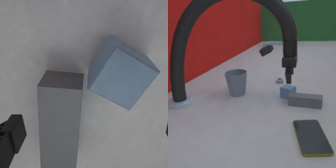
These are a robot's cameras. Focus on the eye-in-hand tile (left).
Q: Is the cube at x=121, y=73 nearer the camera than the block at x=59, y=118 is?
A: Yes.
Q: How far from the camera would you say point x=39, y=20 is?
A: 16.7 cm.
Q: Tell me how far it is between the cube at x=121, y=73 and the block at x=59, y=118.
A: 7.2 cm.
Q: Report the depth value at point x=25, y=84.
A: 19.6 cm.
